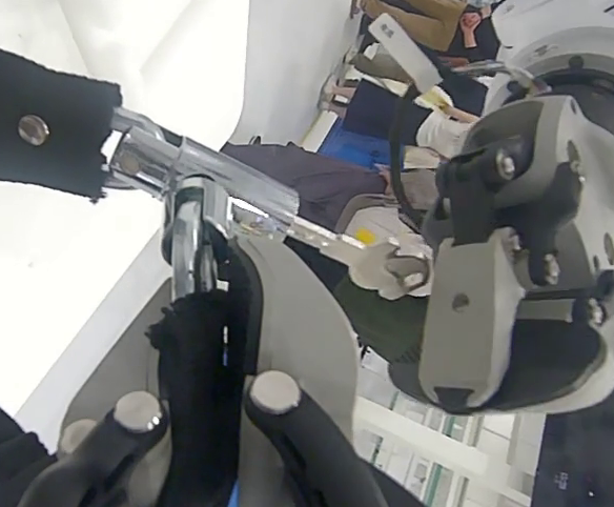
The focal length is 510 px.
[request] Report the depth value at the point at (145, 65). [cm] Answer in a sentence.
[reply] Measured from the camera, the point at (145, 65) is 50.4 cm away.
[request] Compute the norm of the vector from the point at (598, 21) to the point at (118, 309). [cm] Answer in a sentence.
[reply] Taking depth into account, the point at (598, 21) and the point at (118, 309) are 232.2 cm apart.
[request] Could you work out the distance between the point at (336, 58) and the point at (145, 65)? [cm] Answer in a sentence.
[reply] The actual distance between the point at (336, 58) and the point at (145, 65) is close to 417.2 cm.
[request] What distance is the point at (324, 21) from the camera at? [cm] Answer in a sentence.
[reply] Measured from the camera, the point at (324, 21) is 367.1 cm away.
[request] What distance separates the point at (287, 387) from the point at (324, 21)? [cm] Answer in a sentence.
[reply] Measured in 3D, the distance from the point at (287, 387) to the point at (324, 21) is 394.3 cm.
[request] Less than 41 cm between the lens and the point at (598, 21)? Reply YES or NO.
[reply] YES
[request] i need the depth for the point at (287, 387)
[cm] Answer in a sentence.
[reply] Relative to the camera, the point at (287, 387) sits at a depth of 9.1 cm.
